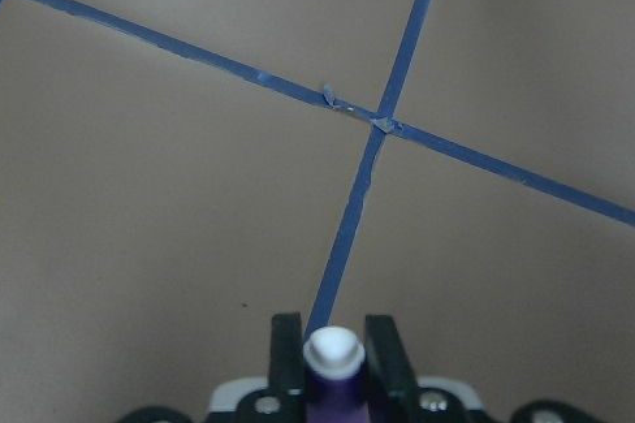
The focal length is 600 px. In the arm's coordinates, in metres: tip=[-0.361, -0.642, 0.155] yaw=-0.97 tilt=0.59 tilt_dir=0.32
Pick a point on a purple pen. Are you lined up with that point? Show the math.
Purple pen: at (332, 350)
Where the gripper would land: (332, 351)
Gap right in the picture ≈ -0.004 m
Gap up in the picture ≈ -0.002 m
Picture right, in the arm's axes = (cos(yaw), sin(yaw)) = (cos(-0.97), sin(-0.97)) = (0.565, -0.825)
Picture up, in the arm's axes = (-sin(yaw), cos(yaw)) = (0.825, 0.565)
Move = gap right × picture right + gap up × picture up = -0.004 × (0.565, -0.825) + (-0.002) × (0.825, 0.565) = (-0.004, 0.002) m
Goal = tip + move = (-0.361, -0.642) + (-0.004, 0.002) = (-0.365, -0.640) m
Distance to move = √((-0.004)² + 0.002²) = 0.004 m
Lined up (within 0.02 m)? 0.004 < 0.02, so yes
